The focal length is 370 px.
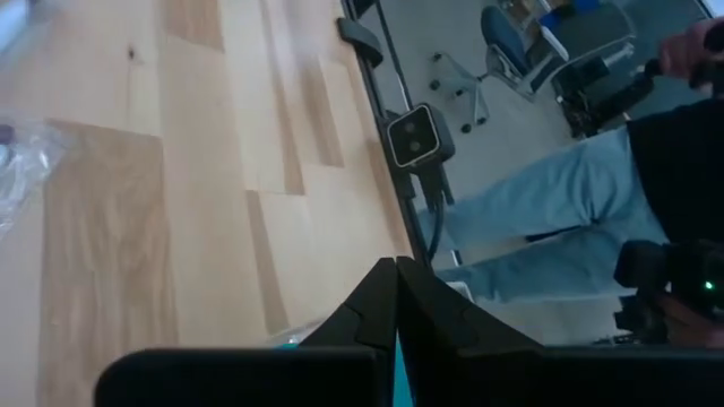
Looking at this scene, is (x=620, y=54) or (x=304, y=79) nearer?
(x=304, y=79)

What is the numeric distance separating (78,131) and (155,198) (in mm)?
44

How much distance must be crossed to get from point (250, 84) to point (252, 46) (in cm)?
3.7

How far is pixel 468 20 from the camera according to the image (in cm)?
279.6

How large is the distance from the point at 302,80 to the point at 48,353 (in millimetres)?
237

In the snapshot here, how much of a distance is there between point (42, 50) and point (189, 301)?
138mm

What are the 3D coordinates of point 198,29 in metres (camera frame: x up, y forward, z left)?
(0.119, 0.243, 0.111)

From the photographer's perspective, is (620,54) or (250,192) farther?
(620,54)

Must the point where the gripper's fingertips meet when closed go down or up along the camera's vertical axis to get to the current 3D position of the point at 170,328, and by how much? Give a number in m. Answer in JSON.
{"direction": "down", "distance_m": 0.036}

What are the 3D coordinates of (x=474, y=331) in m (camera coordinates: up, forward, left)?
(-0.021, 0.063, -0.019)

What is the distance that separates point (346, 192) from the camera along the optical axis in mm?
283

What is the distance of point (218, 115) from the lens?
228 millimetres

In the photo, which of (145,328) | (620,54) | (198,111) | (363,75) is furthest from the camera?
(620,54)

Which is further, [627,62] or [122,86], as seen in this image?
[627,62]

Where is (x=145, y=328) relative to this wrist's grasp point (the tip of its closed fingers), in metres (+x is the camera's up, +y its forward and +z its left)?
(-0.034, 0.048, 0.105)

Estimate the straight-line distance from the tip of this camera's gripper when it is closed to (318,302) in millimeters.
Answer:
129

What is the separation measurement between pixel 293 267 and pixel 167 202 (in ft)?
0.258

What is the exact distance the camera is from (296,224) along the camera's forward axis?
0.238m

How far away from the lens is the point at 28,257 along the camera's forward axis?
14.0 cm

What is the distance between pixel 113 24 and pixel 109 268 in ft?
0.457

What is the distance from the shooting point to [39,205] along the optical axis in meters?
0.149

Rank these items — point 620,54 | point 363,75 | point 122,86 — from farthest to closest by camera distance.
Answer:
point 620,54 → point 363,75 → point 122,86

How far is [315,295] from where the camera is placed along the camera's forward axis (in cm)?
22.6

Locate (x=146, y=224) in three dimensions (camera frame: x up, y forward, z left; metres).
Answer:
(-0.008, 0.175, 0.105)

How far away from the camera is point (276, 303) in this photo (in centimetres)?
20.6

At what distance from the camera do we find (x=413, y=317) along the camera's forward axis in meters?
0.081

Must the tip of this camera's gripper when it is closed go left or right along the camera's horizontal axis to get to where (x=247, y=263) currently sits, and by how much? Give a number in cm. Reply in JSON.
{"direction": "left", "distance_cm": 7.5}
